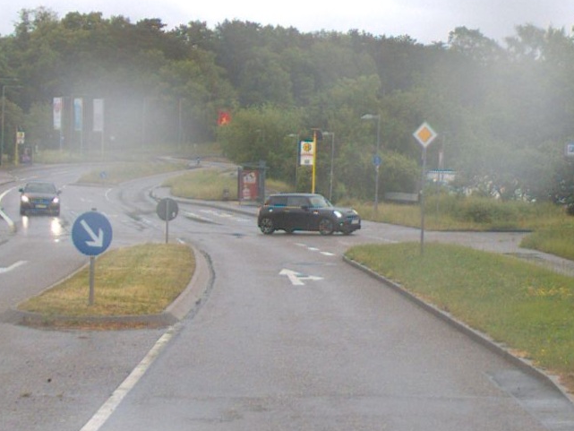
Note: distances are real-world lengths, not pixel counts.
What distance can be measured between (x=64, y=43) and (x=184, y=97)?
5.73 ft

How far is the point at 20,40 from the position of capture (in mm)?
19566

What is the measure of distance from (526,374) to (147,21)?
841 cm

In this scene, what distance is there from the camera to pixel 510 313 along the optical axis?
721 inches

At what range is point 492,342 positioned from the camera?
16.2 m

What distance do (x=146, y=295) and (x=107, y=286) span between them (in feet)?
6.72

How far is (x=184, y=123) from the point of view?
1980 cm

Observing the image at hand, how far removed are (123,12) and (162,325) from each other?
4017 mm

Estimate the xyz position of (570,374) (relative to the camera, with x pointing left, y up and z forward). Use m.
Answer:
(-2.53, -1.35, 12.76)

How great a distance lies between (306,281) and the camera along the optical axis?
2879 cm

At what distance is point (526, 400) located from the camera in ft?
39.0

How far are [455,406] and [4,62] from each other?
1010cm

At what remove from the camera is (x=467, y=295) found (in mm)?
21875

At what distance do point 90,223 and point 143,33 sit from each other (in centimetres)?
254

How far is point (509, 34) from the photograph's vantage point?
44.6 m

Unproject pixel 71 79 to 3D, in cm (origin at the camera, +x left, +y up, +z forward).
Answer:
(291, 176, 1979)

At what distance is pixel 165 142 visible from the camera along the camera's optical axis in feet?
65.1

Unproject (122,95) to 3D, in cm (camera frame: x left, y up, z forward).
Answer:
(222, 155, 1973)
